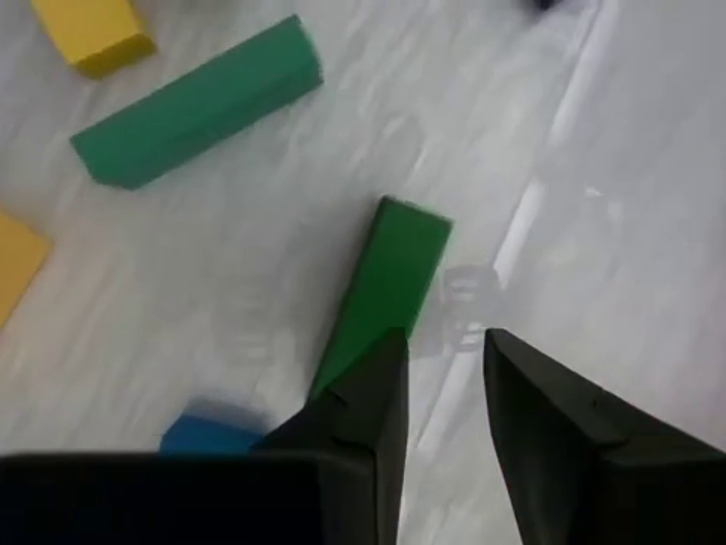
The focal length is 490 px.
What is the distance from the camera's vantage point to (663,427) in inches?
2.42

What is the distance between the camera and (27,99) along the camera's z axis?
0.531 ft

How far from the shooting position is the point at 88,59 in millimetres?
150

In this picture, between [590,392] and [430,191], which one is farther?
[430,191]

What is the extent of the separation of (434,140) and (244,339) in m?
0.09

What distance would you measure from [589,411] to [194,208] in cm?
13.8

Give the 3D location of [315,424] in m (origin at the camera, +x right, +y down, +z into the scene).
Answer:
(-0.006, 0.020, 0.066)

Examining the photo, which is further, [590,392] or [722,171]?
[722,171]

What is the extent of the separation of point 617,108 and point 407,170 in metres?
0.08

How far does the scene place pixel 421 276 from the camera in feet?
0.51

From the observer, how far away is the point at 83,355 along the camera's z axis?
16.7cm

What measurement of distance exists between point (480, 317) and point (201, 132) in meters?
0.11

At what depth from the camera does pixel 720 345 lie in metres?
0.18

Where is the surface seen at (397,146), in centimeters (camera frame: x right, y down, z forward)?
(1.2, -4.3, 16.7)

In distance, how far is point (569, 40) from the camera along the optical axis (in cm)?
16.8

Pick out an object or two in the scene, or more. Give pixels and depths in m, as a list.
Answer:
- green bar [386, 295]: 0.155 m

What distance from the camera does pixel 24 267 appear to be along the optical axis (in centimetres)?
15.7
